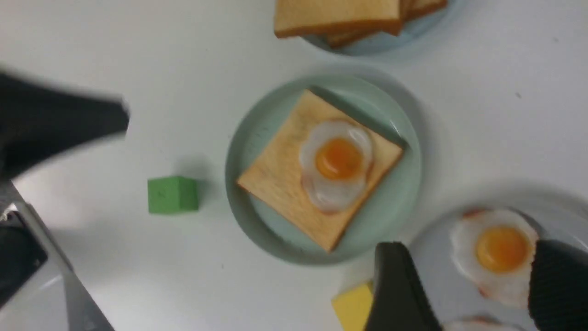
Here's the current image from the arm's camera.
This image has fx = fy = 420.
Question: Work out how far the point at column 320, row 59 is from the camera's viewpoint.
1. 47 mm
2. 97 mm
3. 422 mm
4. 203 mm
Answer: 3

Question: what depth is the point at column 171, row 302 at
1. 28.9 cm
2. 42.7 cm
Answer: 2

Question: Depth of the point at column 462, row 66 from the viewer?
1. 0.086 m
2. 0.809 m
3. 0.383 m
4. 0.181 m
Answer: 3

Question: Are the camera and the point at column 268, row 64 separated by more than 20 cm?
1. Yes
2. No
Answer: 1

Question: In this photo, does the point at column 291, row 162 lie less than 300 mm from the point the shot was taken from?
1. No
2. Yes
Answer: 1

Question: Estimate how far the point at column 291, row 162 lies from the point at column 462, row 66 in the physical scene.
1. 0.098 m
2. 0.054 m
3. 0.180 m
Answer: 3

